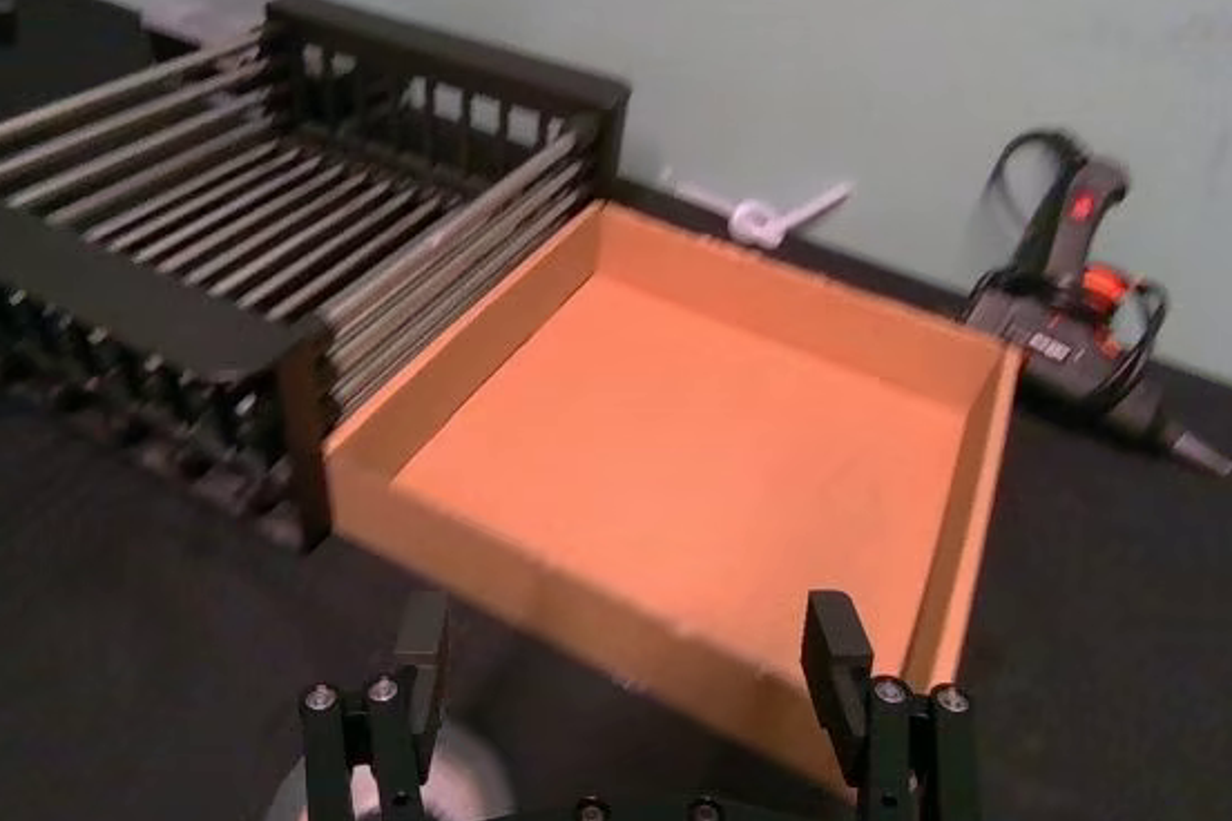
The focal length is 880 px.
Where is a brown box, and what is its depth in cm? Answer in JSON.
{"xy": [675, 431], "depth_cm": 36.2}
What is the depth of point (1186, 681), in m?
0.290
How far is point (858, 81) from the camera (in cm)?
44.4
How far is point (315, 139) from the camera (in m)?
0.508
